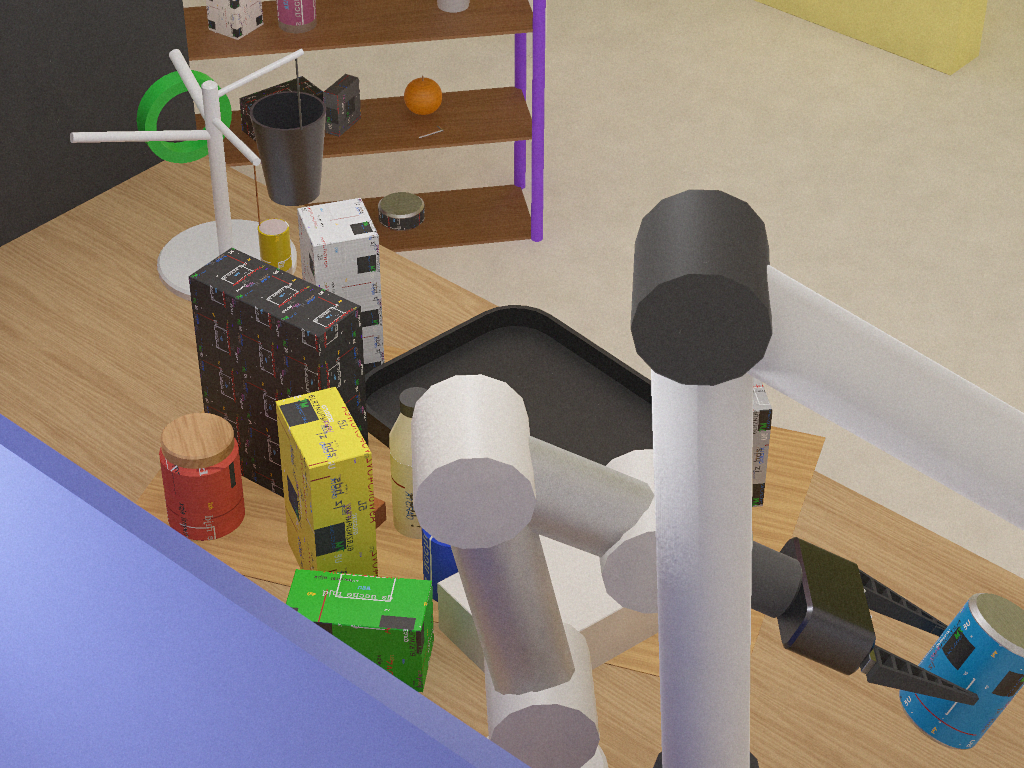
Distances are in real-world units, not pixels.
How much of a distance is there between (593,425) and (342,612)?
41.7 cm

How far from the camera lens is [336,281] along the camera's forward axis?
6.724 feet

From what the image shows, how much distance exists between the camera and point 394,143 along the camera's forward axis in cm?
360.5

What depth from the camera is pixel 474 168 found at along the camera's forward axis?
3.947 meters

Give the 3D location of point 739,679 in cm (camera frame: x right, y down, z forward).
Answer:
(15.7, 20.4, 142.1)

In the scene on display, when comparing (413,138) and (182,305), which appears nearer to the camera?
(182,305)

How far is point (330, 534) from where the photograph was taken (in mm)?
1826

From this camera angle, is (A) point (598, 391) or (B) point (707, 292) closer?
(B) point (707, 292)

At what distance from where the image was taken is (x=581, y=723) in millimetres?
1592

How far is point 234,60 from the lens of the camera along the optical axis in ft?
14.027

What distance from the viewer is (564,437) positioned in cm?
207.1

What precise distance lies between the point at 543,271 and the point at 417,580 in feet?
6.283

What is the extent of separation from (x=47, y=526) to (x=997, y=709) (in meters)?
0.756

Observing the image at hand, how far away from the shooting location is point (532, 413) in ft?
6.892

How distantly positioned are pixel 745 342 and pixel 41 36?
4.222 ft

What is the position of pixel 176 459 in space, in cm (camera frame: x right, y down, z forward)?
(-30.9, 6.9, 189.3)

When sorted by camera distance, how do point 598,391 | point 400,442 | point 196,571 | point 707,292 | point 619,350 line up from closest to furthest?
point 707,292, point 196,571, point 400,442, point 598,391, point 619,350
